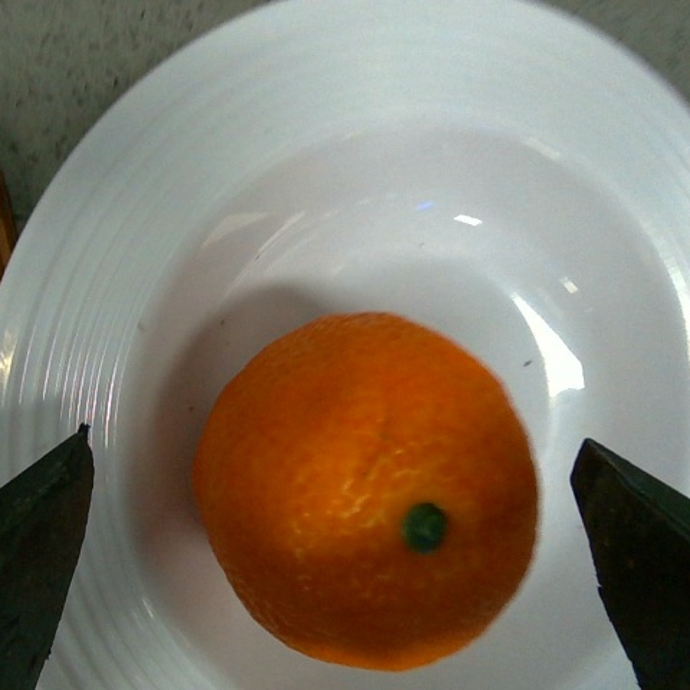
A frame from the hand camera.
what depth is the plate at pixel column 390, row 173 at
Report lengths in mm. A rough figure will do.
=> 149 mm
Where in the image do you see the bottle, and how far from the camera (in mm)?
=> No bottle in view
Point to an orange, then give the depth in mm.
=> column 367, row 488, 92 mm
